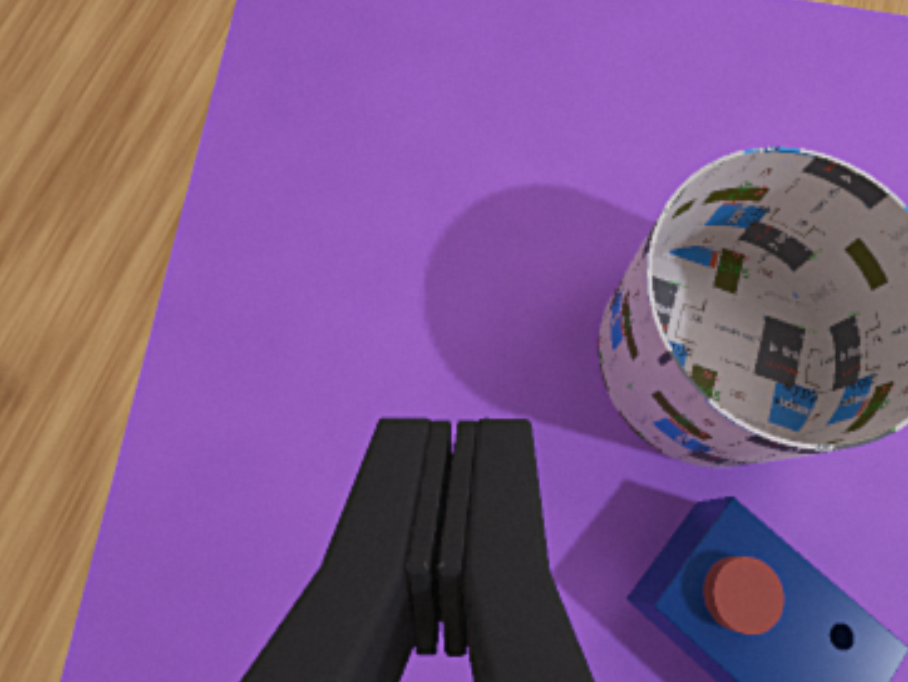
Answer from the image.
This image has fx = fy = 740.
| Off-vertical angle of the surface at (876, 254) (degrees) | 2 |
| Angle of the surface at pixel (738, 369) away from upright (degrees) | 90 |
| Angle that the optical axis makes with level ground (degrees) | 75 |
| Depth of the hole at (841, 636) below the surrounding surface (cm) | 1.3 |
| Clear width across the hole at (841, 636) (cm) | 0.9 |
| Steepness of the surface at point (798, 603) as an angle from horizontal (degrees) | 0 |
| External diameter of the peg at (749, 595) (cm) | 2.3 |
